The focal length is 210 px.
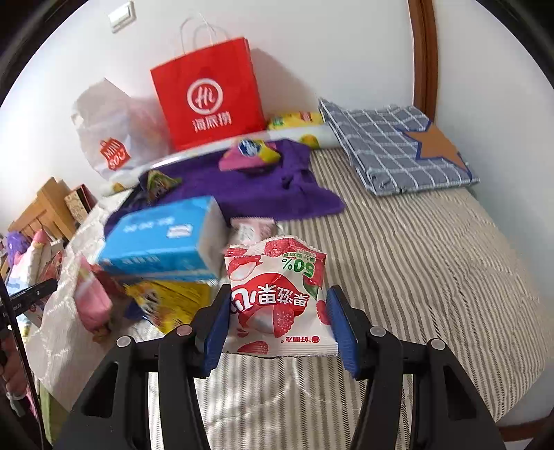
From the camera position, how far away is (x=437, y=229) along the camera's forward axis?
0.740ft

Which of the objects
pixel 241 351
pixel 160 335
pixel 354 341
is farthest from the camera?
pixel 160 335

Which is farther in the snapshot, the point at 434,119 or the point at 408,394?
the point at 434,119

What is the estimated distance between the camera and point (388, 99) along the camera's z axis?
0.47 meters

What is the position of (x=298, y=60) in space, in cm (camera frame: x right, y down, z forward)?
(4.3, -44.2, 40.2)

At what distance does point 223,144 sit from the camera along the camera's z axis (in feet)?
1.34

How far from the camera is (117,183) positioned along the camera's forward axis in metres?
0.43

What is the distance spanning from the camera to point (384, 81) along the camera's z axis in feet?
1.40

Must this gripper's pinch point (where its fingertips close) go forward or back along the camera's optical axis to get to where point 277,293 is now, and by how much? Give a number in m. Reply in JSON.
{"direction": "back", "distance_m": 0.026}

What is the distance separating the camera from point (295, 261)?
0.12 meters

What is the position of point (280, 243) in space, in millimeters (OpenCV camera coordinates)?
(0, 5, 125)

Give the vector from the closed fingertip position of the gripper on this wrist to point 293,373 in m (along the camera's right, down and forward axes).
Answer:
(0.008, 0.074, 0.015)

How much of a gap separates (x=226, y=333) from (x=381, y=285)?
157 millimetres

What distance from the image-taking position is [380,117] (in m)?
0.40

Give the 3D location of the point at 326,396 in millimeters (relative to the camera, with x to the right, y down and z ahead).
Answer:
(35, 123, 127)

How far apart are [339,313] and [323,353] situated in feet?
0.07

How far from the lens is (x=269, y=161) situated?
34.7 centimetres

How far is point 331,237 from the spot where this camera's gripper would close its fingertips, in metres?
0.13

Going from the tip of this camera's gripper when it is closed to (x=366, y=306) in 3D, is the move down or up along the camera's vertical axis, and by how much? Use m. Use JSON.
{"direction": "down", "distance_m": 0.028}

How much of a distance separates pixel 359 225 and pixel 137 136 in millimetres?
521

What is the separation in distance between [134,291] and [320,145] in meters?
0.41

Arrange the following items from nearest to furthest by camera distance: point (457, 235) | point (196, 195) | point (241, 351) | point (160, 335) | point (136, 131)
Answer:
point (241, 351), point (160, 335), point (457, 235), point (196, 195), point (136, 131)

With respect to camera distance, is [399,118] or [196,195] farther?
[399,118]

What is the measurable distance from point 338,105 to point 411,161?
30.7 centimetres

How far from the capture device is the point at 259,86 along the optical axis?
45.4 centimetres

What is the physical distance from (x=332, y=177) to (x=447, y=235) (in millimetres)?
203

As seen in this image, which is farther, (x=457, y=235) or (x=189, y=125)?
(x=189, y=125)
